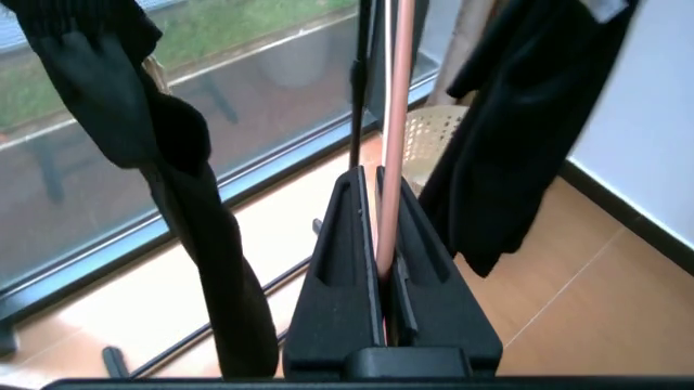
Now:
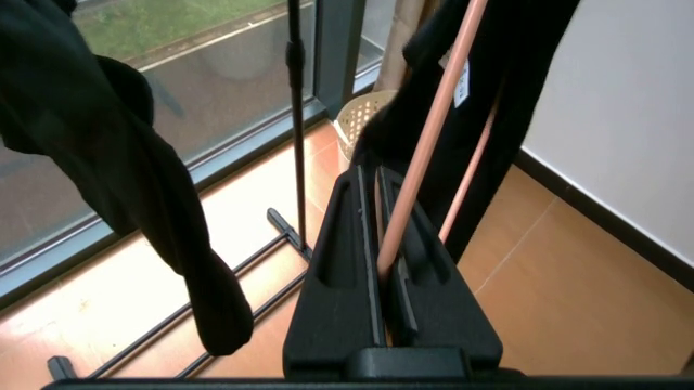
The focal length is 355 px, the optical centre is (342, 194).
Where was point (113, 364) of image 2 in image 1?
[158, 360]
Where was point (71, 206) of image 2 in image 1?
[132, 204]
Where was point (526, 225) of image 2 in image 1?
[586, 255]
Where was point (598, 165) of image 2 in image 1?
[676, 194]
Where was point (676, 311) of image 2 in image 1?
out of view
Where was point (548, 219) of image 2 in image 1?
[612, 249]
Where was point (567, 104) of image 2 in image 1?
[643, 126]
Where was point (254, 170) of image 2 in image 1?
[301, 179]
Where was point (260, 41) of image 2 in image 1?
[313, 49]
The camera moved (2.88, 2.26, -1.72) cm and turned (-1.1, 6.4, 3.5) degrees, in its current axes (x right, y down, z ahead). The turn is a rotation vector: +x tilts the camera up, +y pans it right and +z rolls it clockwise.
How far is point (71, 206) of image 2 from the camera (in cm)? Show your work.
Same point in image 1: (132, 204)
Lens distortion: small
Without the rotation = (132, 204) rotated by (1.1, -6.4, -3.5) degrees = (76, 213)
Shift in y = 213 − 206 = 7 px, too small to triangulate
Depth by eye ≈ 112.2 cm
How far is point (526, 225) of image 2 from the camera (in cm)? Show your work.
Same point in image 1: (586, 255)
Lens distortion: small
Without the rotation = (586, 255) rotated by (1.1, -6.4, -3.5) degrees = (534, 231)
Shift in x = 534 − 526 = 8 px, too small to triangulate
Depth by eye ≈ 136.1 cm
